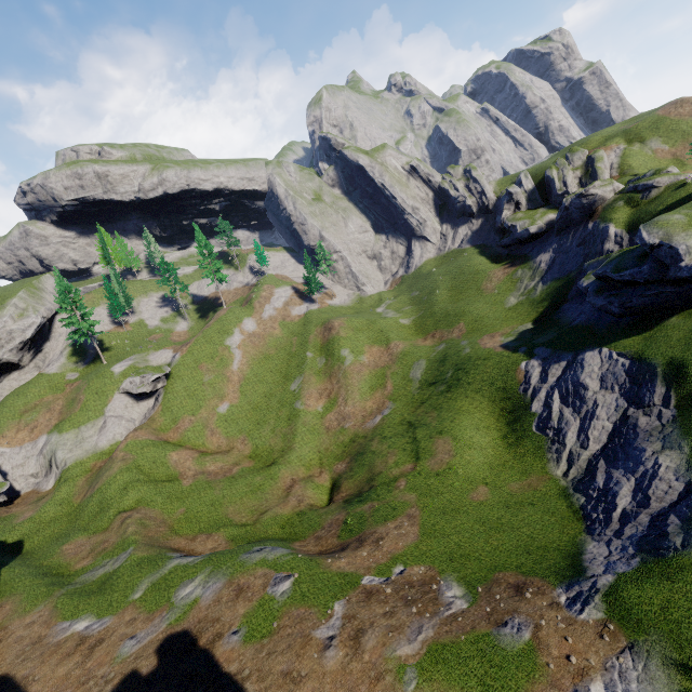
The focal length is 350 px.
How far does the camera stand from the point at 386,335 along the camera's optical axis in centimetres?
5700

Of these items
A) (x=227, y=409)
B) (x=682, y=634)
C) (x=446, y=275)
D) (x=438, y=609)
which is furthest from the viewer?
(x=446, y=275)

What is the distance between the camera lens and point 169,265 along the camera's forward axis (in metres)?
69.7

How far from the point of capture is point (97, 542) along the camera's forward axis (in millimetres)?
32438

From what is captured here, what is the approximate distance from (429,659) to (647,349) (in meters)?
27.0

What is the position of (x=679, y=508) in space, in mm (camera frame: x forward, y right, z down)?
(18938, 18257, 8907)

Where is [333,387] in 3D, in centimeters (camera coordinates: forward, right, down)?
(5159, -185, 621)

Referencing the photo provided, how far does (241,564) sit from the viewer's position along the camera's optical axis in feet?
80.1

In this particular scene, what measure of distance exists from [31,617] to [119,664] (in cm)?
1050

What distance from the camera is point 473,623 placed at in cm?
1711

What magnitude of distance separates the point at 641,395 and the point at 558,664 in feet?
66.6

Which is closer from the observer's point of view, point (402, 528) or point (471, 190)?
point (402, 528)

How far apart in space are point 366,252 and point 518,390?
52.4m

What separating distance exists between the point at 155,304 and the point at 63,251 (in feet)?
85.1

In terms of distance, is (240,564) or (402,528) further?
(402,528)

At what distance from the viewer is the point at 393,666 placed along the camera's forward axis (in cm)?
1591

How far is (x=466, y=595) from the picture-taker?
19.3 metres

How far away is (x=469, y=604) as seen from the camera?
1844cm

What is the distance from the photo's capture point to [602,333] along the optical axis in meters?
32.2

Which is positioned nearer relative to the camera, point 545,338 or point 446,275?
point 545,338

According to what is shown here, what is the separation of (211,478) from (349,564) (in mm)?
23985

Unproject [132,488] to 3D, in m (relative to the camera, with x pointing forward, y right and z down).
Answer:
(37.97, -23.43, 15.60)

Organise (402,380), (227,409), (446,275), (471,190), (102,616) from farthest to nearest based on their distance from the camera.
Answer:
(471,190)
(446,275)
(227,409)
(402,380)
(102,616)
